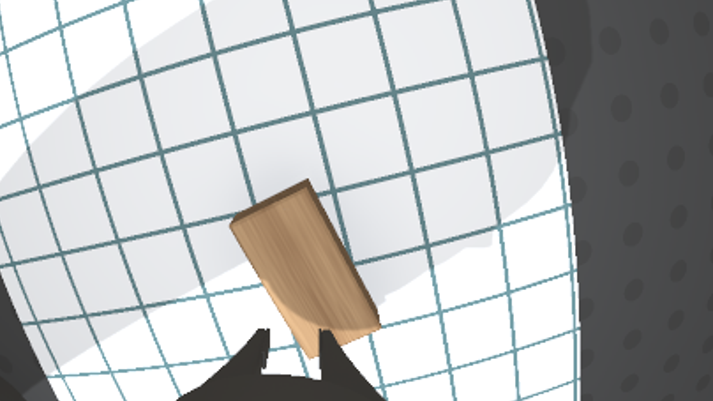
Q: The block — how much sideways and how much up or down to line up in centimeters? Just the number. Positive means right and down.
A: (+0.4, -1.6)
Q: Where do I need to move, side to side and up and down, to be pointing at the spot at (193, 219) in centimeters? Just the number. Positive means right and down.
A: (-5.0, -3.0)
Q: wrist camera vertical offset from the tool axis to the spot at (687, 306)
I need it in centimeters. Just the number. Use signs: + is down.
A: +3.3
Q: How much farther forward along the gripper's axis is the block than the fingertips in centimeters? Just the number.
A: 3.1
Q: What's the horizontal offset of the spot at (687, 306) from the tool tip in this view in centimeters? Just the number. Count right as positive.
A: +23.7
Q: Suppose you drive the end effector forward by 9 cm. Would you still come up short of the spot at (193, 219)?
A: No.
